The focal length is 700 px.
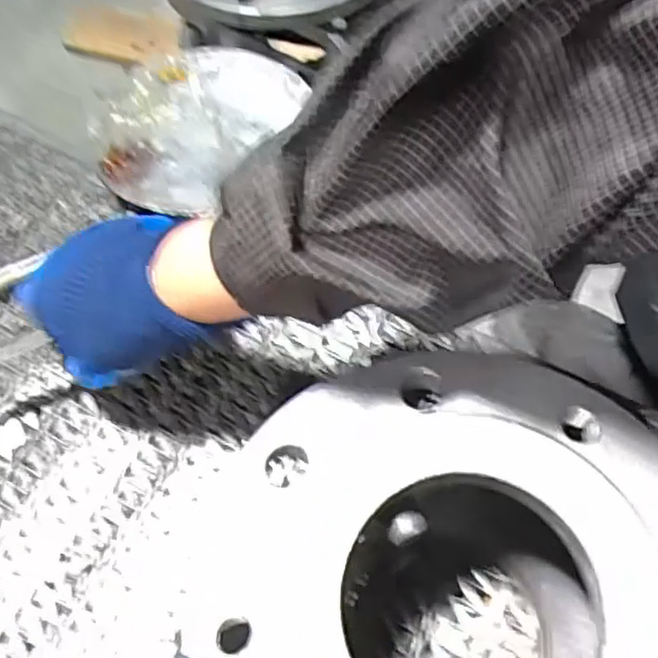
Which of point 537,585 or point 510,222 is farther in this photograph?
point 537,585

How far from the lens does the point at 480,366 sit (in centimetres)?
31.6

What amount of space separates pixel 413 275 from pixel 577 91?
0.085 metres

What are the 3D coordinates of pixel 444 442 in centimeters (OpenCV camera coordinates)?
(4.9, 4.8, 29.9)

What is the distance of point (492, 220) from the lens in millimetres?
222

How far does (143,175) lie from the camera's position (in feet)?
1.567

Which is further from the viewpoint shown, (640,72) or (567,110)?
(567,110)

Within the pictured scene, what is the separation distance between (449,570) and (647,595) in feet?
0.445

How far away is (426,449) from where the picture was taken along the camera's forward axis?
11.70 inches

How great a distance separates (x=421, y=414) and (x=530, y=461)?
0.162 feet

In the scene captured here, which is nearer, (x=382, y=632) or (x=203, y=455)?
(x=382, y=632)

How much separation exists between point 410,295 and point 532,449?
0.094m

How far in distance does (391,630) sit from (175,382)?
20.2cm

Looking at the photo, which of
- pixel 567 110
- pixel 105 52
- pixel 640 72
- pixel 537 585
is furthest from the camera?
pixel 105 52

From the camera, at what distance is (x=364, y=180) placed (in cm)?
23.9

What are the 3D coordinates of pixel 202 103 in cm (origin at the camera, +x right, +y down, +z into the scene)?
(-9.3, -16.7, 51.6)

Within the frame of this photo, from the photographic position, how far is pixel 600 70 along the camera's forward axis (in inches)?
7.57

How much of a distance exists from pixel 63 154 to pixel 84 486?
267mm

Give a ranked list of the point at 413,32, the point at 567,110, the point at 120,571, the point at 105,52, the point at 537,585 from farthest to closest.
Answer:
1. the point at 105,52
2. the point at 120,571
3. the point at 537,585
4. the point at 413,32
5. the point at 567,110

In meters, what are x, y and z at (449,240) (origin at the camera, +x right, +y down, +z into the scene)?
(0.040, -0.029, 0.233)

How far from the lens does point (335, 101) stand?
25.5 cm

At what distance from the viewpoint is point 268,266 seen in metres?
0.251

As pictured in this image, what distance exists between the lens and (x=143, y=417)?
0.443 m
